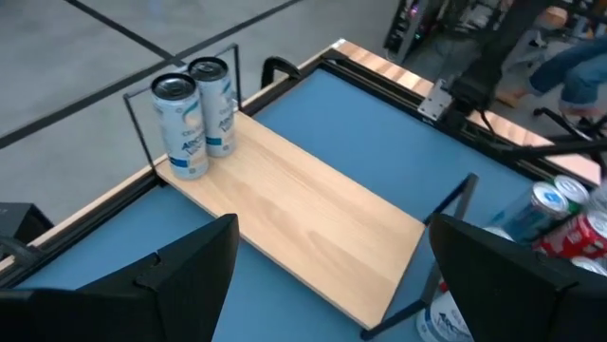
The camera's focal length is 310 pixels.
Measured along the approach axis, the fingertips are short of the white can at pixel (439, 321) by 21.0 centimetres.
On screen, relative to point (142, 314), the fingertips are higher.
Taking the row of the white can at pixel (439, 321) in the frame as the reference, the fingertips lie above it.
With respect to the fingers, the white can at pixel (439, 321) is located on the right.
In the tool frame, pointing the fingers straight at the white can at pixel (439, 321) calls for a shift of 16.2 centimetres to the right and 25.9 centimetres down.
